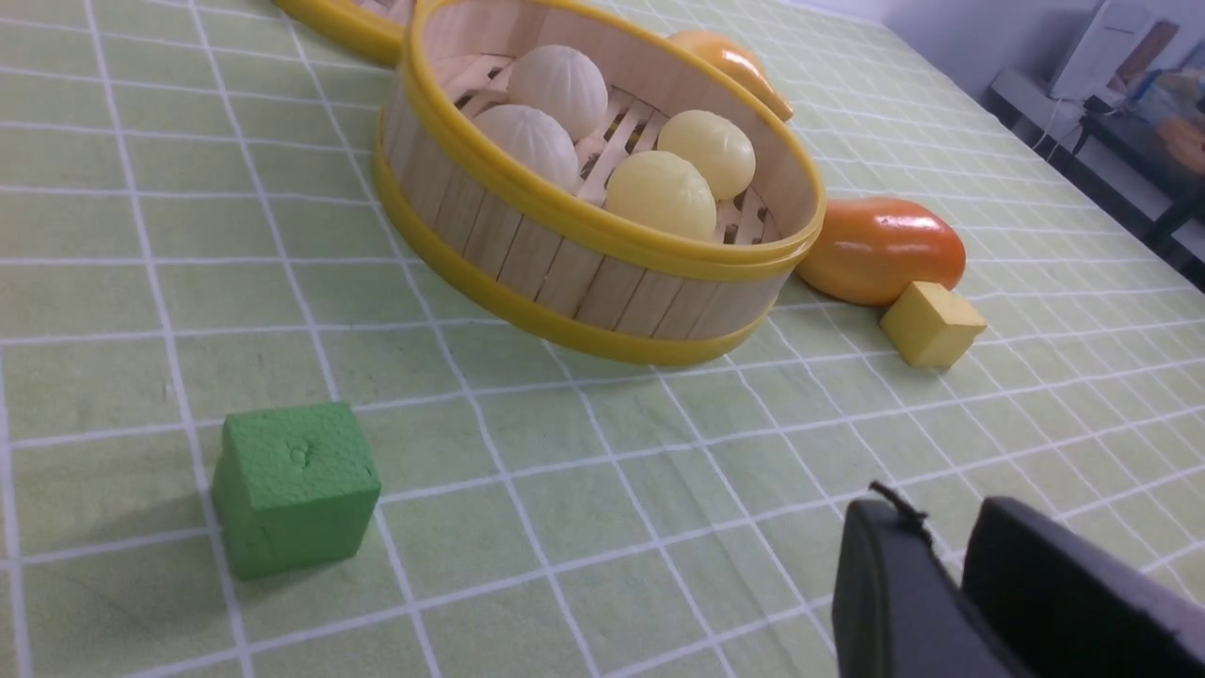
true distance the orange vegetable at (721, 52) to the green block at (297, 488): 48.6 centimeters
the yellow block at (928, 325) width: 4.6 centimeters
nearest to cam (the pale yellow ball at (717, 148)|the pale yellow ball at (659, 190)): The pale yellow ball at (659, 190)
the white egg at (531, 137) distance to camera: 35.6 centimeters
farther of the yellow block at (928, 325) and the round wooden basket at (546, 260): The yellow block
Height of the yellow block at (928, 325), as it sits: 3.5 centimeters
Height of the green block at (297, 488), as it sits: 3.4 centimeters
